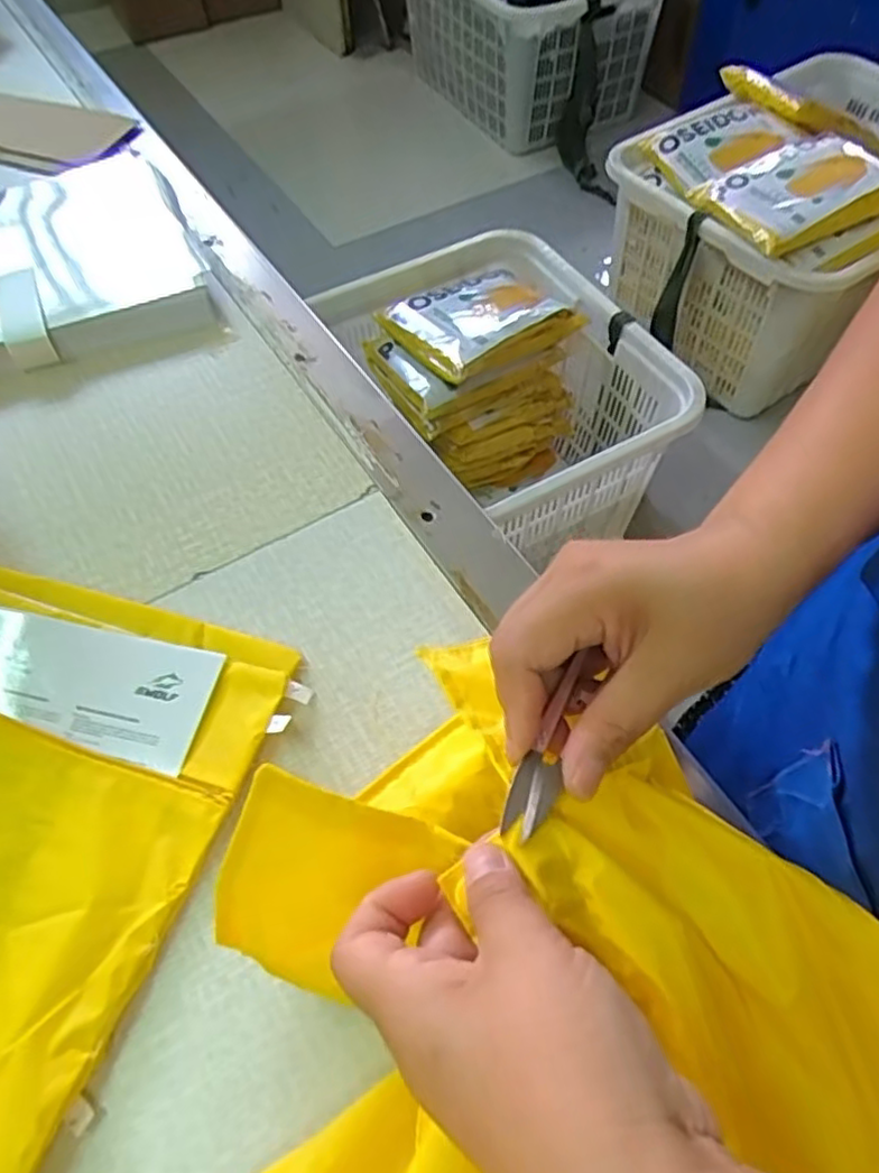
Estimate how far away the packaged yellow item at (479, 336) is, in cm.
132.8
